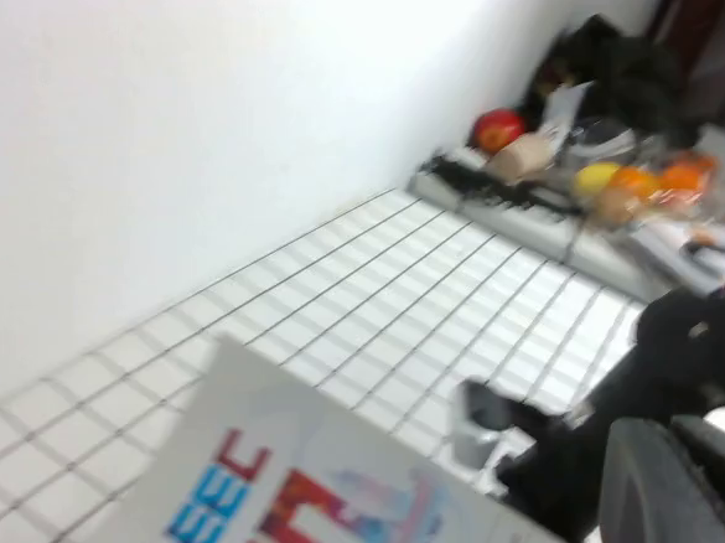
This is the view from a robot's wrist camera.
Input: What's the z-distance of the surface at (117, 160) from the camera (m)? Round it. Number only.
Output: 0.58
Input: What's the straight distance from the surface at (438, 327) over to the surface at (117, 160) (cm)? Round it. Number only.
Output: 43
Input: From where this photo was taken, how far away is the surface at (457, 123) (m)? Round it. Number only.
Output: 1.18
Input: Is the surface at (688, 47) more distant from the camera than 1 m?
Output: yes
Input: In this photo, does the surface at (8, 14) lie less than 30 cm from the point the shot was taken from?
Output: no
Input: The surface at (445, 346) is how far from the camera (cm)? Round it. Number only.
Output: 84
